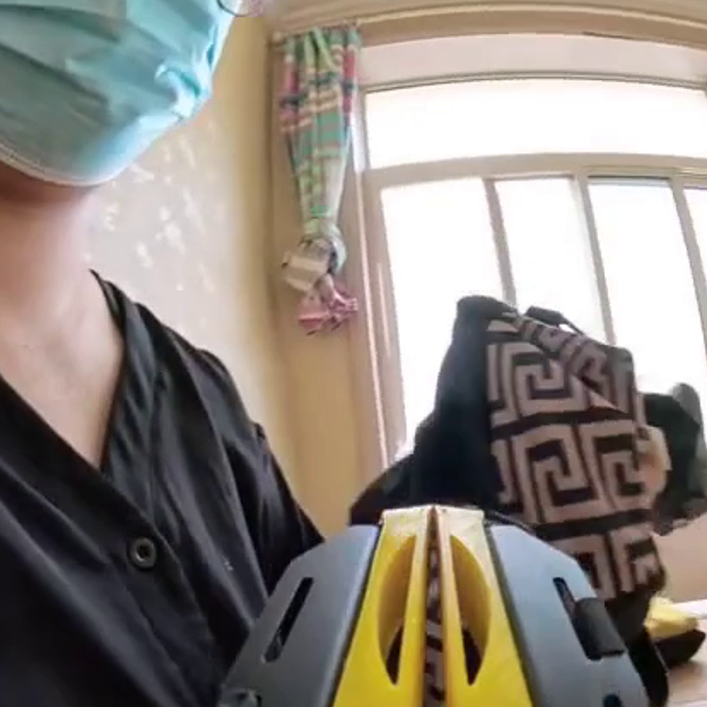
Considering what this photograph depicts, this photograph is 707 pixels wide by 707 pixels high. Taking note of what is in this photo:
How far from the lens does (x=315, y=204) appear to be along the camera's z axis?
2.09m

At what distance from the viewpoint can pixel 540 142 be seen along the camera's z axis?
227.4 cm

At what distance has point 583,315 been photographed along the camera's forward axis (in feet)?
6.74

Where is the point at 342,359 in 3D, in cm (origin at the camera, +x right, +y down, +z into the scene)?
(-4.9, 2.3, 210.7)

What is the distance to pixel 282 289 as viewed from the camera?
7.246ft

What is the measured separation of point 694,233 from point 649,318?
0.56 meters

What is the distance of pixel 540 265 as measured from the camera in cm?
216.1

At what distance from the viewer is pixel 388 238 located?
233.2cm

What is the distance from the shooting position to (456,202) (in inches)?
91.03

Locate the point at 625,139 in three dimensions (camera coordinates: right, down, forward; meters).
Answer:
(1.301, -1.207, 2.199)

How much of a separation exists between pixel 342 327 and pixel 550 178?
1254 millimetres

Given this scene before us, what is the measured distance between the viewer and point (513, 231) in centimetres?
222.9

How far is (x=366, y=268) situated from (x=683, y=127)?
1.89m

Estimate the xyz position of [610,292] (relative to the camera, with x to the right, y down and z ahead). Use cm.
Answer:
(115.3, -34.5, 206.4)

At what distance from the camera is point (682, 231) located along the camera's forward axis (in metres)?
2.06

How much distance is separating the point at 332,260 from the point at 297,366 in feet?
1.56
